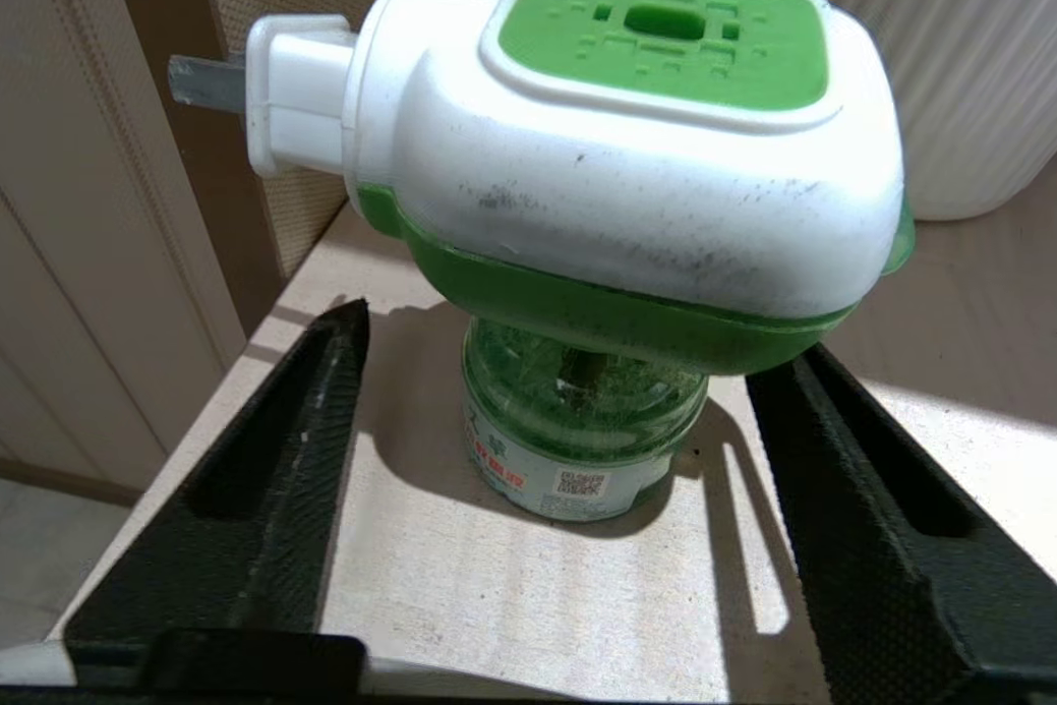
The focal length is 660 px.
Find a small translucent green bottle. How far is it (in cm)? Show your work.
Location: (581, 416)
Endpoints: (465, 406), (673, 457)
Size in pixels = sqrt((673 - 465)^2 + (457 - 406)^2) = 214 px
Actual size ≈ 3.8 cm
Depth = focal length * actual size / size in pixels = 660 * 3.8 / 214 = 11.7 cm
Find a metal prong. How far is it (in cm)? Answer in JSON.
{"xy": [206, 82], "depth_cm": 9.1}
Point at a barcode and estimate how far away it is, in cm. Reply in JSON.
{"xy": [577, 484], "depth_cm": 11.7}
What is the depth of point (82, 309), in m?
0.591
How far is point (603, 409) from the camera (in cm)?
10.7
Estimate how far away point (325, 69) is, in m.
0.082
